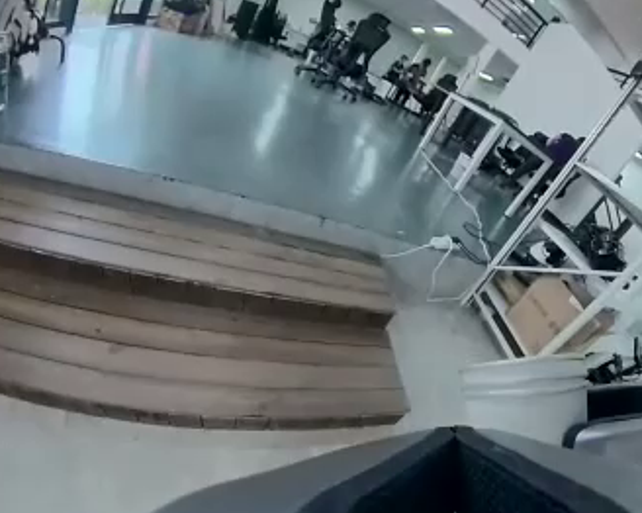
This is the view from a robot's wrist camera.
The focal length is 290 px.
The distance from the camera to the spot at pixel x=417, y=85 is 5.63 metres.
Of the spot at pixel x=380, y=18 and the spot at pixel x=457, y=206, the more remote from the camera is the spot at pixel x=380, y=18.
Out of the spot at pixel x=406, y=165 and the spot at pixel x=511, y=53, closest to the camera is the spot at pixel x=406, y=165.
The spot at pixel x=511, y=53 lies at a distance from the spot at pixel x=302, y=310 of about 7.82 metres.
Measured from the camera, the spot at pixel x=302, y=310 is 1.02 metres away.
